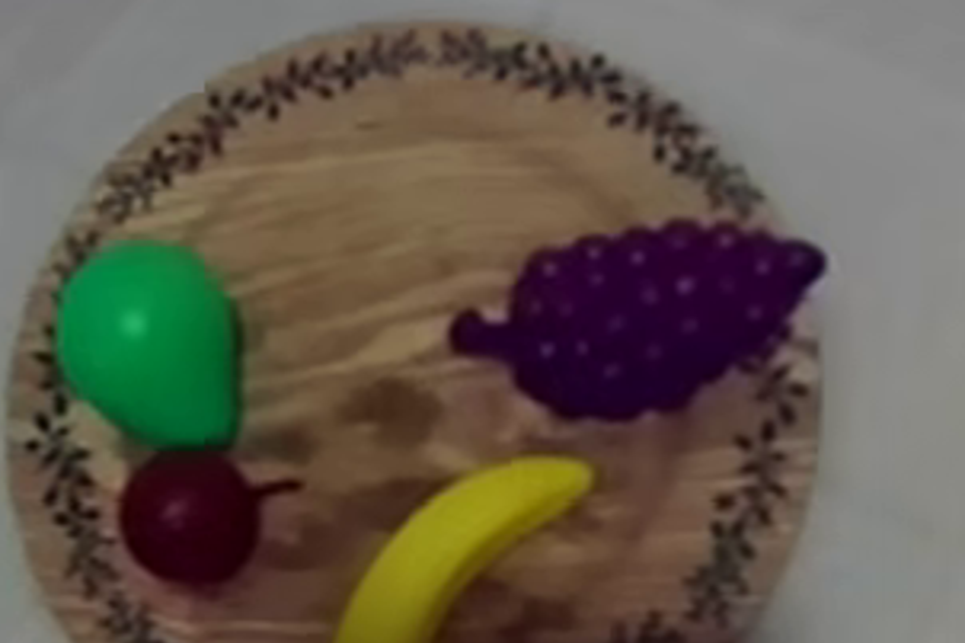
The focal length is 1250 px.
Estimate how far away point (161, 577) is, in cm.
41.4
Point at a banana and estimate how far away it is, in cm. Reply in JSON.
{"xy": [509, 494], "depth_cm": 40.9}
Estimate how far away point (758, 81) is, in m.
0.48
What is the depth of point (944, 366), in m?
0.45
